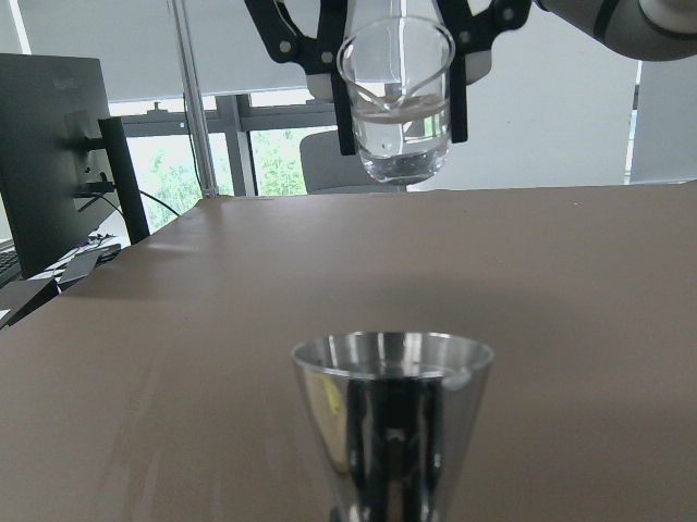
depth of pixel <533, 429> - 16.7 inches
camera depth of pixel <80, 314> - 27.4 inches
camera proximity pixel <642, 502> vs pixel <610, 305> - Pixel <642, 502>
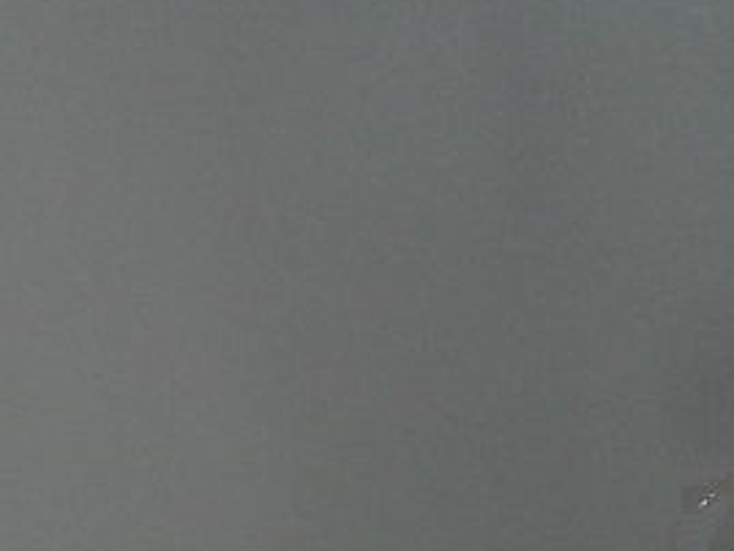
depth of pixel <582, 6> - 17.6 inches
camera depth of pixel <12, 473> - 15.2 inches
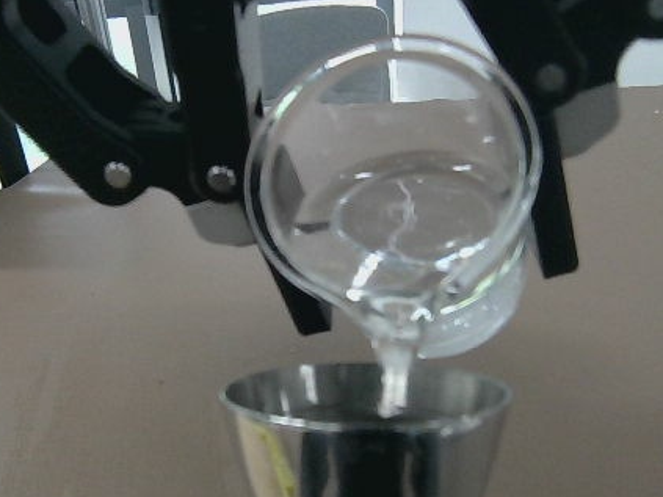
depth of pixel <21, 66> - 4.4 inches
camera depth of pixel <311, 195> - 5.0 inches
